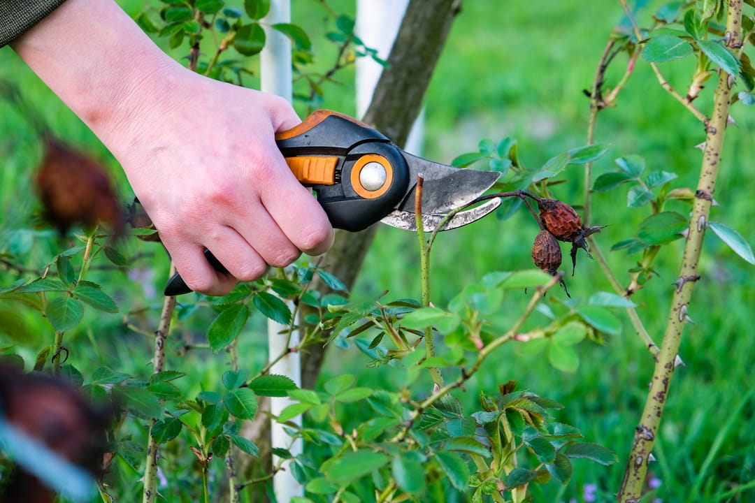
Operator: check: width of the pruning shears at (370, 180) < 3cm? True or false?
Robot: false
Operator: What is the real-world size of the green stem at (425, 278) at its longest?
Robot: approximately 10.1cm
Operator: Length of the straight line joining the green stem at (425, 278) and the pruning shears at (370, 180)?
Robot: approximately 9.9cm
Operator: Which measures more along its longest side: the pruning shears at (370, 180) or the shiny steel blade at (436, 219)?
Robot: the pruning shears
